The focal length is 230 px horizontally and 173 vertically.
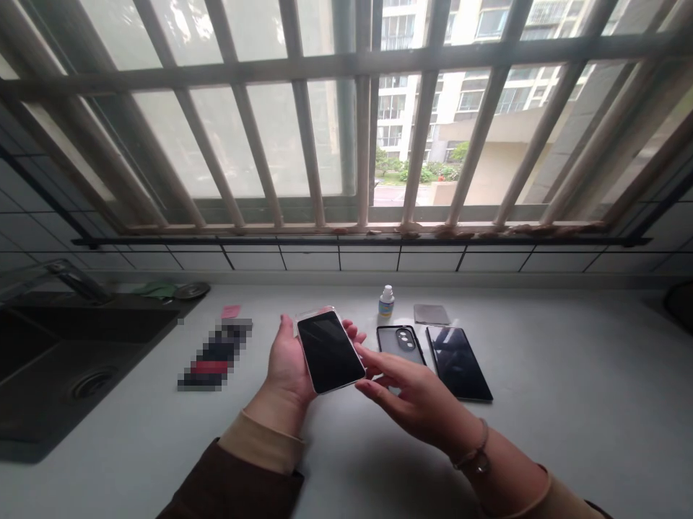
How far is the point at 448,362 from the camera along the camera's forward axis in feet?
1.375

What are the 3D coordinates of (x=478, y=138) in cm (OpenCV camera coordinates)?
(22.9, -28.0, 40.8)

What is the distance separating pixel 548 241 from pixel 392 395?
551mm

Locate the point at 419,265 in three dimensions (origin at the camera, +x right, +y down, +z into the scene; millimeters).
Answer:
(191, 20, 612)

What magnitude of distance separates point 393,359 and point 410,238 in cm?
35.0

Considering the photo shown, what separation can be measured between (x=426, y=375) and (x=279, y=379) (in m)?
0.185

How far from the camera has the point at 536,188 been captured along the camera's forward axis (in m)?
0.717

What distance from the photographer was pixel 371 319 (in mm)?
529

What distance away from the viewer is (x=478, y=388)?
1.230ft

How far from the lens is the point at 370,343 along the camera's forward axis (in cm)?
45.9

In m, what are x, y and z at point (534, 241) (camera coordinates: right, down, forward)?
(0.425, -0.055, 0.533)

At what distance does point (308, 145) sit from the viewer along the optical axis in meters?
0.429

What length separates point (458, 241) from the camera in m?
0.546

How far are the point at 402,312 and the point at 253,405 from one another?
36.6 cm

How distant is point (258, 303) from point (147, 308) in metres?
0.279

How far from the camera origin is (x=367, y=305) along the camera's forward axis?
56.7 cm

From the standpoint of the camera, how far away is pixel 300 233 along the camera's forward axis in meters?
0.564
